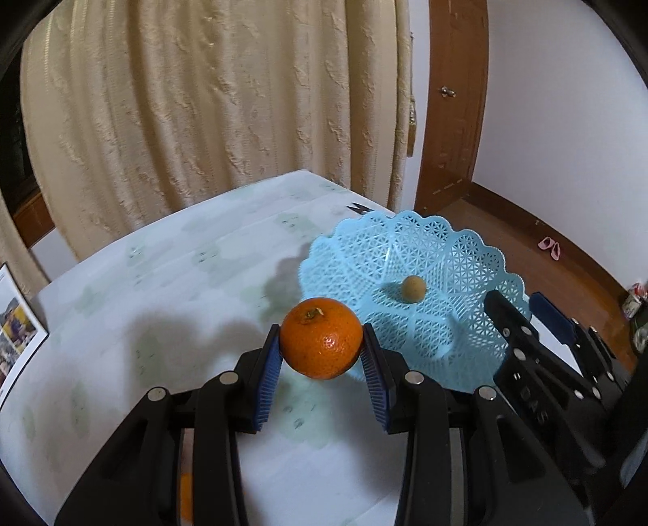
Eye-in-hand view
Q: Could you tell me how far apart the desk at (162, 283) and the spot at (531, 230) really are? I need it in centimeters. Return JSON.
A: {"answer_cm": 255.2}
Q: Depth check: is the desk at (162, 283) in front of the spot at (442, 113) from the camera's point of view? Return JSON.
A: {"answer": true}
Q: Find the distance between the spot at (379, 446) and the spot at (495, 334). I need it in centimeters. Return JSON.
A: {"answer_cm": 14.1}
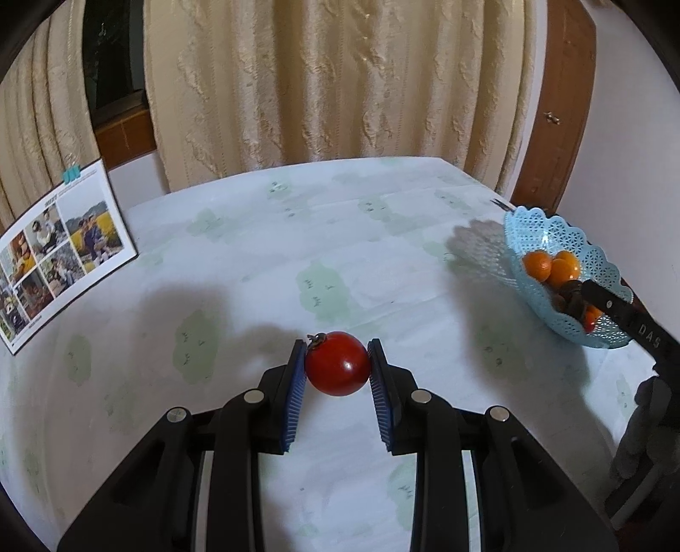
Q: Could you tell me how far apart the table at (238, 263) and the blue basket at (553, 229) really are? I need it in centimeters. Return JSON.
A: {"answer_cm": 40.8}
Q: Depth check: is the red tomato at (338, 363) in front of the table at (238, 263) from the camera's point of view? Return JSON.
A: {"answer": true}
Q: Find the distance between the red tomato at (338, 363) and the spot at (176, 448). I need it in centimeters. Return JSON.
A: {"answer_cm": 7.0}
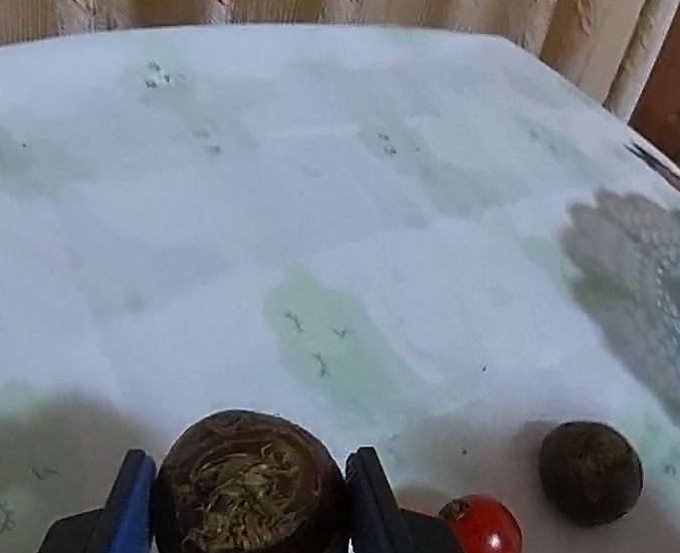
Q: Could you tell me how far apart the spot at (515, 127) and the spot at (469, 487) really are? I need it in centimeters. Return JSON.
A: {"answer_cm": 29.8}
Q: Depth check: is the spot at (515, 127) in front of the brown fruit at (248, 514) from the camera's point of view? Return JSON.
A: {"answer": false}
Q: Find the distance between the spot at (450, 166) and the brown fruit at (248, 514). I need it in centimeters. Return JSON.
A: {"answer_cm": 28.6}
